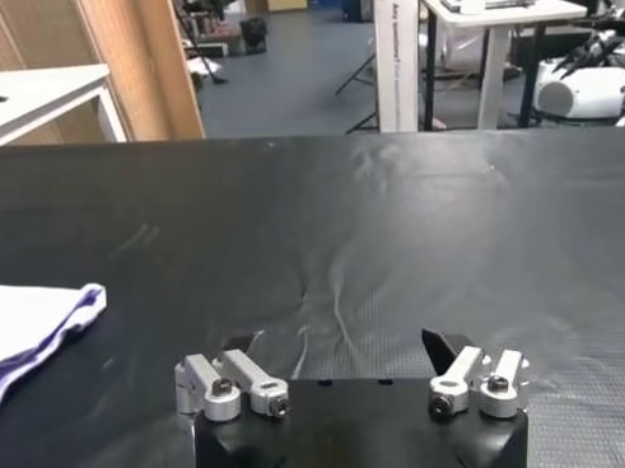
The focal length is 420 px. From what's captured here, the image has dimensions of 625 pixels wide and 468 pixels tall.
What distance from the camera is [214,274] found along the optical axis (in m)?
0.369

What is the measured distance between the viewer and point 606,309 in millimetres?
285

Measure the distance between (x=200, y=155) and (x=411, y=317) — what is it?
1.295 ft

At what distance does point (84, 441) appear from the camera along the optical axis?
25.3cm

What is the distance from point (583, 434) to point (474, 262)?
150 millimetres

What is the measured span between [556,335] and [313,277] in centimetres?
18.3

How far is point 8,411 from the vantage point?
0.278 meters

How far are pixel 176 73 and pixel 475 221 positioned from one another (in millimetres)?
2110

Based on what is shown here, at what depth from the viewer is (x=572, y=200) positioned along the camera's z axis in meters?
0.394

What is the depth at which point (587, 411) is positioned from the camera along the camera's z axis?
229mm

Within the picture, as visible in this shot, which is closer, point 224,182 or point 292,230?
point 292,230

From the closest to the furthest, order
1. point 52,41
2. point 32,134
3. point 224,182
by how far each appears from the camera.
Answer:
point 224,182 < point 52,41 < point 32,134

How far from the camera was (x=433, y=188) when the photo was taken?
44.2 cm

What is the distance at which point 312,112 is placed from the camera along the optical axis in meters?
3.029

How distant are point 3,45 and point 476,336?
2509 mm

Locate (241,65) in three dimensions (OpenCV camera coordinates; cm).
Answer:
(-73.9, -175.5, 440.9)

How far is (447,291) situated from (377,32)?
0.993 m

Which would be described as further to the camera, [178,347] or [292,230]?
[292,230]

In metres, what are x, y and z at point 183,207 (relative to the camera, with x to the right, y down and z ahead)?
(-0.142, -0.029, 0.471)

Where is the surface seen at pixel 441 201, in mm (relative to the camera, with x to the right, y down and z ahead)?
(130, -33, 420)

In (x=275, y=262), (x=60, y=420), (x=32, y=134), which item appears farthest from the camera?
(x=32, y=134)

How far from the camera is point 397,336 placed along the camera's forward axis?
28.9cm
